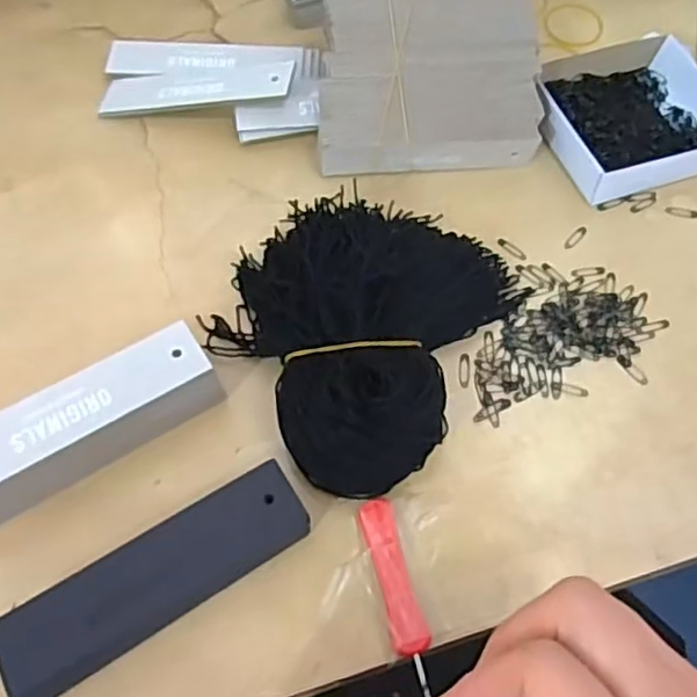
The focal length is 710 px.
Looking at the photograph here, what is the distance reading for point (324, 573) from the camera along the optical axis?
31.2 cm

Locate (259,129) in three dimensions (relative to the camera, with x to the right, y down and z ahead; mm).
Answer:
(-55, -136, 441)

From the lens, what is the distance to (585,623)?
0.682 ft

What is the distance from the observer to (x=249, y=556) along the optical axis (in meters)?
0.30

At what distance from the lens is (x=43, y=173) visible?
436 mm

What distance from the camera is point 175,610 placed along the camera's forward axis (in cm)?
29.7

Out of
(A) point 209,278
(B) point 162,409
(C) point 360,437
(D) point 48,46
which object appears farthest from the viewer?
(D) point 48,46

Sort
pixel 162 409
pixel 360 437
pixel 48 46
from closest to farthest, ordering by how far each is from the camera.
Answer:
pixel 360 437 < pixel 162 409 < pixel 48 46

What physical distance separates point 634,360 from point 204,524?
227 mm

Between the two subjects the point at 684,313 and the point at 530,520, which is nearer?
the point at 530,520

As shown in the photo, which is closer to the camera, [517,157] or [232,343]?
[232,343]

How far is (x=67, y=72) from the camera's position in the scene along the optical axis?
0.48m

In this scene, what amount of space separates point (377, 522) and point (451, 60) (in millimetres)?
269

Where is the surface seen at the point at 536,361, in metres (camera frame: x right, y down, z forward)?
(0.097, 0.007, 0.364)

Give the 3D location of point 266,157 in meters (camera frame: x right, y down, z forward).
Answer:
(-0.050, -0.118, 0.440)

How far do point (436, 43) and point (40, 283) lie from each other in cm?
26.4

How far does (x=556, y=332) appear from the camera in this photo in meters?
0.37

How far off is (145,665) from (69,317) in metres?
0.18

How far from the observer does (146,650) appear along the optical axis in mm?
303

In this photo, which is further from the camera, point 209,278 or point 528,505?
point 209,278

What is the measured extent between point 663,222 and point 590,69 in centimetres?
12.9

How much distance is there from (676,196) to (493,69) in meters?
0.14

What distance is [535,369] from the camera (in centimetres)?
36.1
